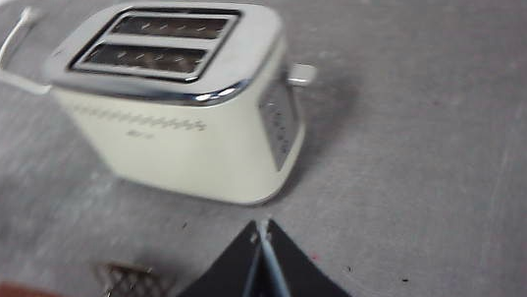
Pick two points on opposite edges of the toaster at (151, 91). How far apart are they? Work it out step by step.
Physical span ≈ 21.2 cm
Opposite edges: (135, 181), (167, 2)
Span in pixels = √((167 - 135)² + (181 - 2)²) = 182 px
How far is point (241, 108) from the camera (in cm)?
39.0
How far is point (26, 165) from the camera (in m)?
0.64
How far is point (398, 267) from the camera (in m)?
0.42
